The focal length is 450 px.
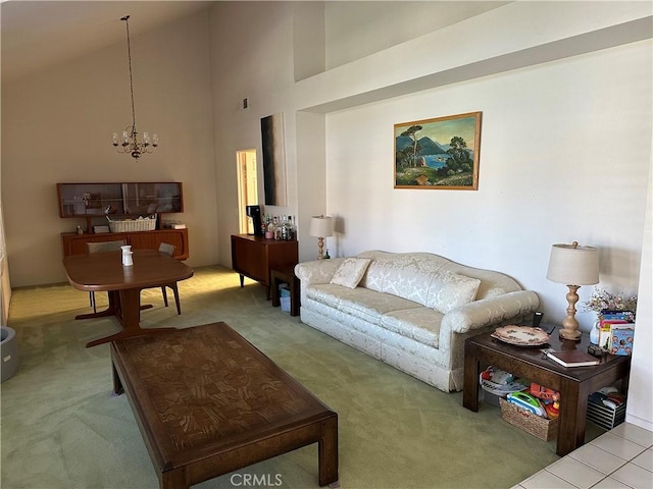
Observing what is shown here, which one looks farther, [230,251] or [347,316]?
[230,251]

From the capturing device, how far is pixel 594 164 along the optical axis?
3.09 meters

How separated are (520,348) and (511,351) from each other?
82mm

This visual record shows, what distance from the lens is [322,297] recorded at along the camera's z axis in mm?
4305

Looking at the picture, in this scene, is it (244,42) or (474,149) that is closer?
(474,149)

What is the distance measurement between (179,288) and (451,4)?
4.80 metres

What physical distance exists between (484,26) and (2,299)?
5.09 metres

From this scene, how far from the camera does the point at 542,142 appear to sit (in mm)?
3375

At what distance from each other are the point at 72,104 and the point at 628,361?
720 centimetres

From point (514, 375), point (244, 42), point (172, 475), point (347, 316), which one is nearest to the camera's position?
point (172, 475)

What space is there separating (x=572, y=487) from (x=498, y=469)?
37 centimetres

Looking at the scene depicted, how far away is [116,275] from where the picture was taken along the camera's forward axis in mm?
3855

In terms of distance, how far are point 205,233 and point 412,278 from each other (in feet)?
15.4

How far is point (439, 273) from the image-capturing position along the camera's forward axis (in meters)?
3.95

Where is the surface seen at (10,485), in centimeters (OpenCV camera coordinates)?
(-157, 120, 221)

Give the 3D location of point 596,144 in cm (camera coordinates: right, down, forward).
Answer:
(186, -69, 307)

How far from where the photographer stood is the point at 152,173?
23.5ft

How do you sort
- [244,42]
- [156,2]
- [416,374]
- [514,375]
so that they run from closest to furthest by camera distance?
[514,375]
[416,374]
[156,2]
[244,42]

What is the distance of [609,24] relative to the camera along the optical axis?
253 centimetres

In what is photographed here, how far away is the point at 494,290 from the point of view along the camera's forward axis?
352cm

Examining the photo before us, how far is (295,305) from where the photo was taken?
193 inches

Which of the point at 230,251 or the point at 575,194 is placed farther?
the point at 230,251

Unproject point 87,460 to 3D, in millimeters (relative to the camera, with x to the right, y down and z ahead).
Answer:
(-1292, 1171, 2404)
